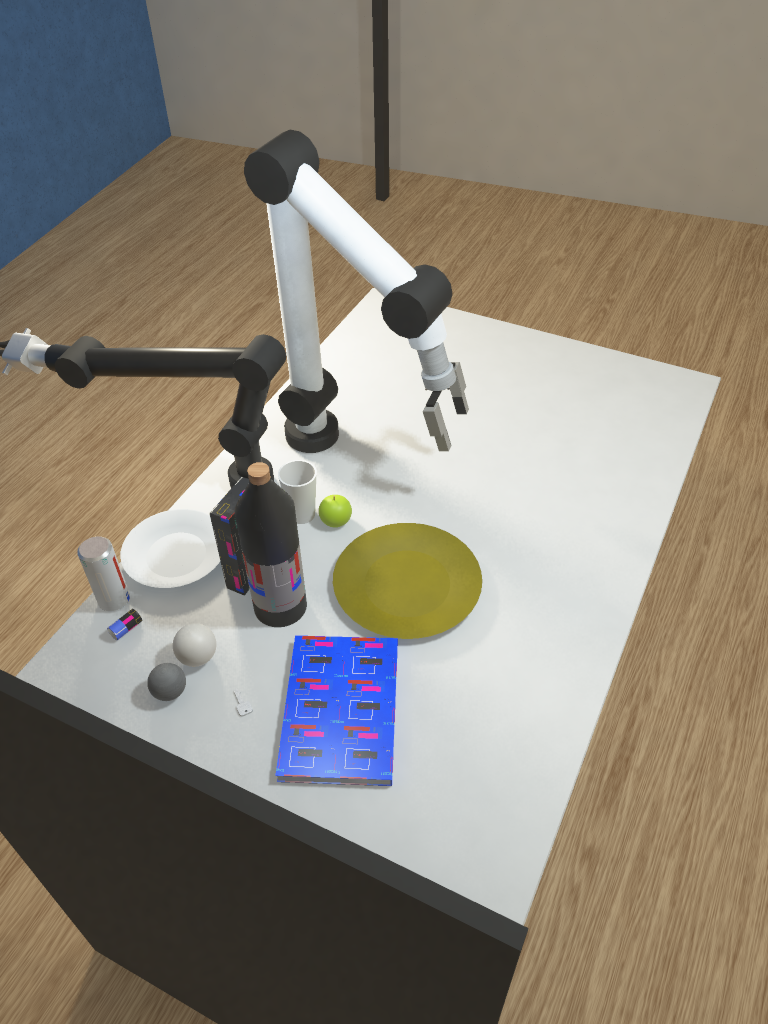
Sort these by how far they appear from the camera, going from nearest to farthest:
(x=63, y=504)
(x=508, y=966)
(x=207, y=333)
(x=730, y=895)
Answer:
1. (x=508, y=966)
2. (x=730, y=895)
3. (x=63, y=504)
4. (x=207, y=333)

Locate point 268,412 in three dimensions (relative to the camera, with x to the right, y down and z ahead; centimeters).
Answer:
(-23.9, -20.6, 176.8)

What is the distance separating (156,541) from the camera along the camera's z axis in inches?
59.76

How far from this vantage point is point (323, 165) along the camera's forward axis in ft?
15.07

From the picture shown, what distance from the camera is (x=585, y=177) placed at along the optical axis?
13.867 ft

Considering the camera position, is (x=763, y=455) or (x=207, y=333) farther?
(x=207, y=333)

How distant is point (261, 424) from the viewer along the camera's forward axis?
152.7 cm

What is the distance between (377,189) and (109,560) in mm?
3403

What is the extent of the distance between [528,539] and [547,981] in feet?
3.33

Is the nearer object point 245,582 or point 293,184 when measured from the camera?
point 293,184

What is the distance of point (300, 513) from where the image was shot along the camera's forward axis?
1524 millimetres

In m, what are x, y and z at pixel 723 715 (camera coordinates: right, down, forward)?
(0.902, 0.541, 2.274)

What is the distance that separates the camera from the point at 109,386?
3286 mm

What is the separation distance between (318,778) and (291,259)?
0.81 metres

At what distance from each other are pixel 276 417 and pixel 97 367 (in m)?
0.40

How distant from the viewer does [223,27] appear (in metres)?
4.34

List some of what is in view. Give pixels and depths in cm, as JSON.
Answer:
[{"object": "battery", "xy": [124, 624], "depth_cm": 136.9}, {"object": "cup", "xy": [303, 492], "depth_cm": 148.1}]

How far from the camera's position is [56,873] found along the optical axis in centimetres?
146.5
